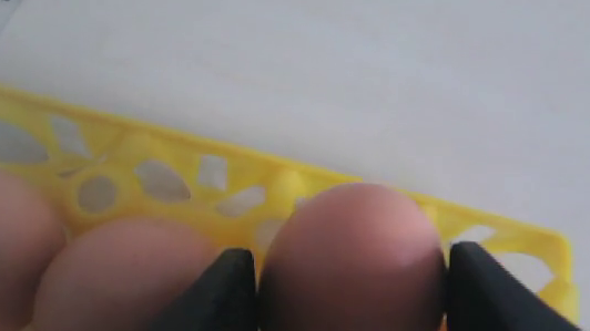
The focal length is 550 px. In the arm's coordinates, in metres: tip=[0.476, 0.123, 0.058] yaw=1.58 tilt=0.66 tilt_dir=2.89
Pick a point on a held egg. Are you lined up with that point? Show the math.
Held egg: at (351, 278)
Spot straight below the gripper: (350, 287)
Offset right in the picture: about -0.003 m
Offset up in the picture: about 0.001 m
Picture right, in the arm's axes = (cos(yaw), sin(yaw)) = (cos(1.58), sin(1.58)) = (-0.009, 1.000)
Picture up, in the arm's axes = (-sin(yaw), cos(yaw)) = (-1.000, -0.009)
Move = offset right * picture right + offset up * picture up = -0.003 * (-0.009, 1.000) + 0.001 * (-1.000, -0.009) = (-0.001, -0.003) m
Goal = tip + move = (0.476, 0.123) + (-0.001, -0.003) = (0.475, 0.120) m
Length of the move = sqrt((-0.001)^2 + (-0.003)^2) = 0.003 m
Lined up (within 0.02 m)? 0.003 < 0.02, so yes
